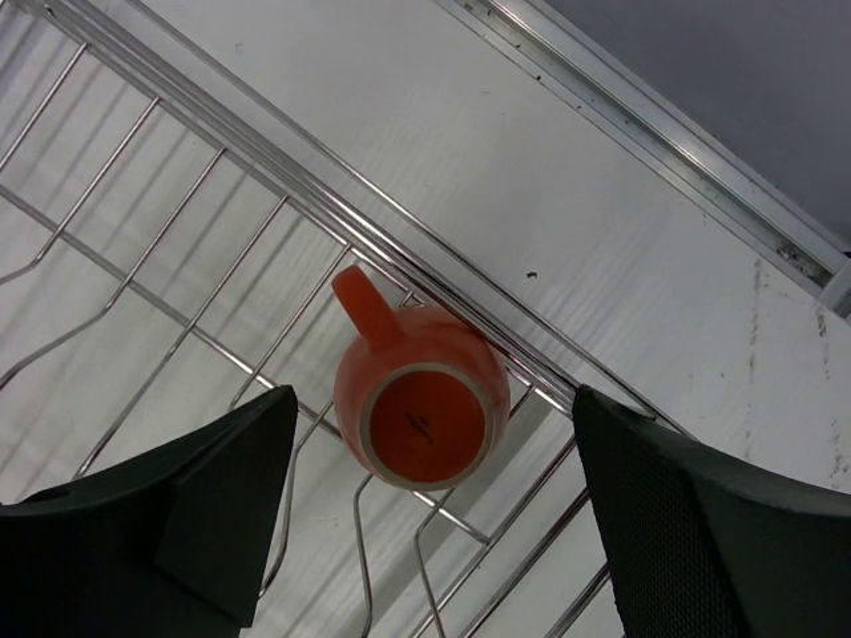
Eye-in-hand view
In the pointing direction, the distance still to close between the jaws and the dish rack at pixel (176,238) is 8.8cm.
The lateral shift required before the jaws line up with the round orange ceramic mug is 0.3cm left.
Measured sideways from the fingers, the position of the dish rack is 10.9cm left.
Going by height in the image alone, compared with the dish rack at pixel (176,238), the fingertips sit lower.
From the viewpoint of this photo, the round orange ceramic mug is 14.7cm away.
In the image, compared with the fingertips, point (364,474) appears lower.
